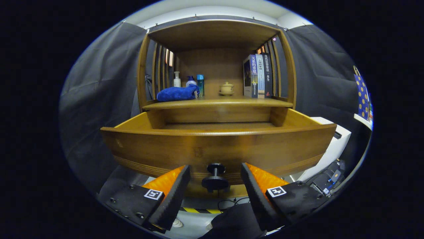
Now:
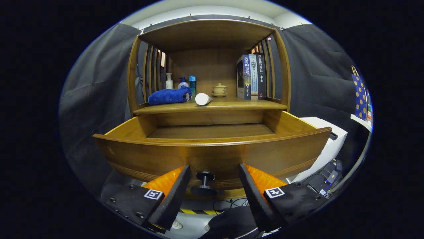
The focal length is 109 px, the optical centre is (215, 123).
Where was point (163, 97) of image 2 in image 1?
[172, 94]
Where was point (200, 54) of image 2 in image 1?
[207, 54]
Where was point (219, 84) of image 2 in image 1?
[226, 82]
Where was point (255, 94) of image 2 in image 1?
[262, 93]
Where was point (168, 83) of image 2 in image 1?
[176, 81]
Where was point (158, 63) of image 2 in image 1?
[166, 61]
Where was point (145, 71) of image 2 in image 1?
[154, 69]
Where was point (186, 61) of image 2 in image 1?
[194, 61]
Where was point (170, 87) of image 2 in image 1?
[178, 85]
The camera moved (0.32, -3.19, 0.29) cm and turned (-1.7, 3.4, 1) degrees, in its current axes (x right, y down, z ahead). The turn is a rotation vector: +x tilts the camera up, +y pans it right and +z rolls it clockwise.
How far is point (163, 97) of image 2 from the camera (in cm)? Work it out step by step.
Same point in image 1: (172, 94)
Lens distortion: too large to triangulate
Depth by eye ~ 41.8 cm
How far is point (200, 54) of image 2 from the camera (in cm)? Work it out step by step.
Same point in image 1: (207, 54)
Lens distortion: too large to triangulate
Depth by eye ~ 56.4 cm
